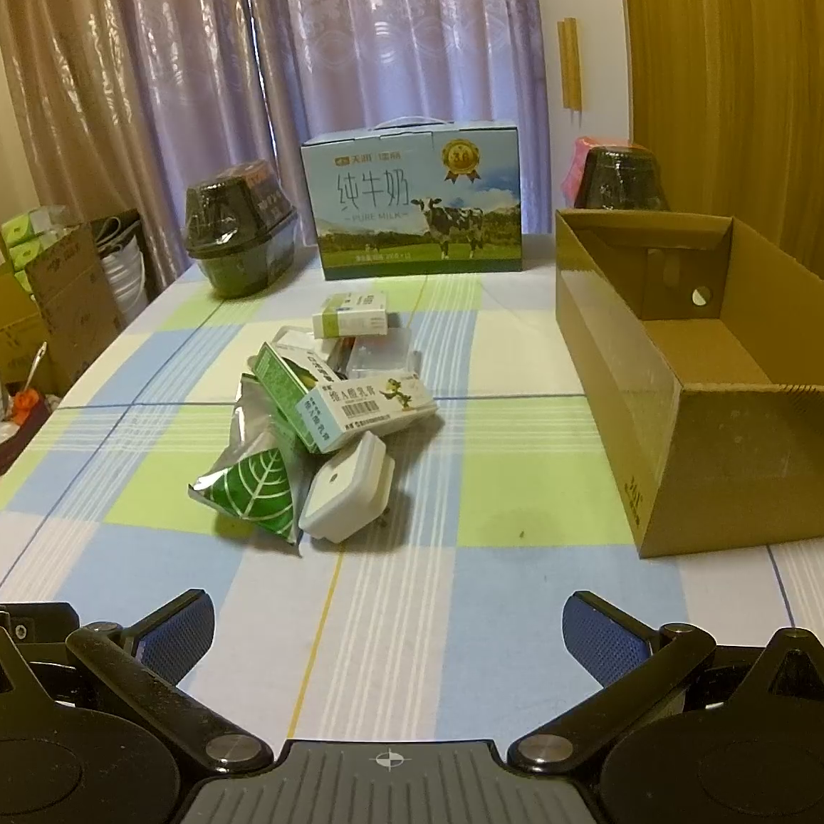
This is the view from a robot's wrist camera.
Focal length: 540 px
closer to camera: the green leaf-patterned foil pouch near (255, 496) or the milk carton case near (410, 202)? the green leaf-patterned foil pouch
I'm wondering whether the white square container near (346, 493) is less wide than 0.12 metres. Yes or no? yes
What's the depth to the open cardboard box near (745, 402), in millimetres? 228 millimetres
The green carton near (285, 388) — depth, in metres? 0.415 metres
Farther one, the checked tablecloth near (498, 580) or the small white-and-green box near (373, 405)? the small white-and-green box
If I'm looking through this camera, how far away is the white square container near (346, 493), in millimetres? 323 millimetres
